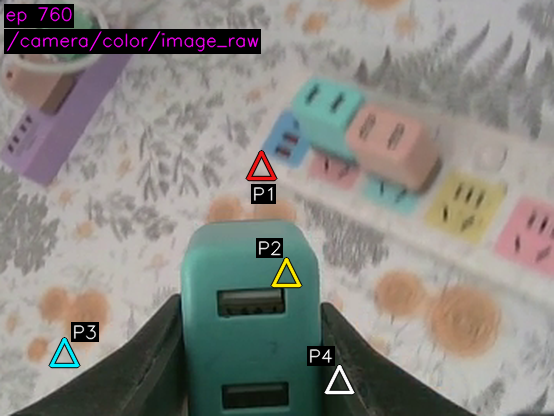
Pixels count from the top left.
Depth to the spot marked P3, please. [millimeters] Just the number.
479
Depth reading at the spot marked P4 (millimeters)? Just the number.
92
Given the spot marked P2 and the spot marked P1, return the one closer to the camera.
spot marked P2
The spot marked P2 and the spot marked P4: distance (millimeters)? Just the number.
25
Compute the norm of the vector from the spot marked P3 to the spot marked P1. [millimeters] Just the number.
226
